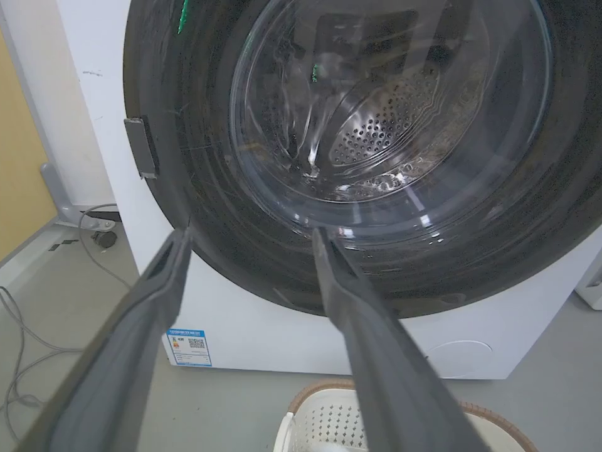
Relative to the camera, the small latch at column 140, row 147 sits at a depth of 28 centimetres.
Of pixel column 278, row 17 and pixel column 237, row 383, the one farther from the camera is pixel column 237, row 383.
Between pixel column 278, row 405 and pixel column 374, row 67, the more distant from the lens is pixel column 278, row 405.
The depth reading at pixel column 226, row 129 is 32 centimetres.
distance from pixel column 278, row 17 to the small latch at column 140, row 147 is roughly 18 centimetres
